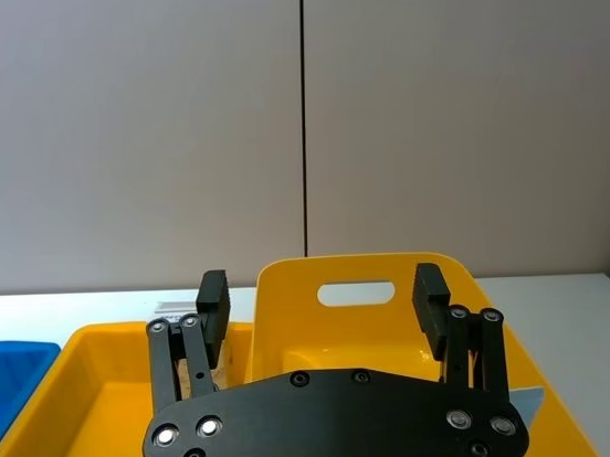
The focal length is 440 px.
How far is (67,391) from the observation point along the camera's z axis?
1.177 ft

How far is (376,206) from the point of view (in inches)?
19.12

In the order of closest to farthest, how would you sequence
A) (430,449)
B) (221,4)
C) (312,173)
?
(430,449)
(221,4)
(312,173)

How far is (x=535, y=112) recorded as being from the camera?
0.428m

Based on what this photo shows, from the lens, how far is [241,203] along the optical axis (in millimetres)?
481

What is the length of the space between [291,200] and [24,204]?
0.956 ft

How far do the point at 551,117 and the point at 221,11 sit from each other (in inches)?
13.24

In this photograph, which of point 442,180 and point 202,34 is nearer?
point 202,34

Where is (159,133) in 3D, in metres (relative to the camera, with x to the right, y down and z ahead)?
(-0.146, -0.096, 0.438)

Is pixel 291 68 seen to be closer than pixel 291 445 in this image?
No

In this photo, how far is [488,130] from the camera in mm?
440

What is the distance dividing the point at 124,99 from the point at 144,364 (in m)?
0.253

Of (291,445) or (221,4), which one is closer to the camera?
(291,445)

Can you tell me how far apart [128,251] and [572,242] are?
526 mm

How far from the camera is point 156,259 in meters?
0.516

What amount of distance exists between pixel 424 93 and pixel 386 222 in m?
0.147

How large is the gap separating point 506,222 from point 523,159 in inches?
3.06

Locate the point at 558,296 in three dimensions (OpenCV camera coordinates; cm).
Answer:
(31.1, 8.4, 52.7)

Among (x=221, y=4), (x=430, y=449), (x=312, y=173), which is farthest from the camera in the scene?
(x=312, y=173)

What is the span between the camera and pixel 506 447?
0.334 ft

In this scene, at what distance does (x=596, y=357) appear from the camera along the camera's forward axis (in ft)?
1.459

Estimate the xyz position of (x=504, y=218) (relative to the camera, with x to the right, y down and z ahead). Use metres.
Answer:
(0.227, -0.012, 0.492)

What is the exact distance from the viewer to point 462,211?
0.488m
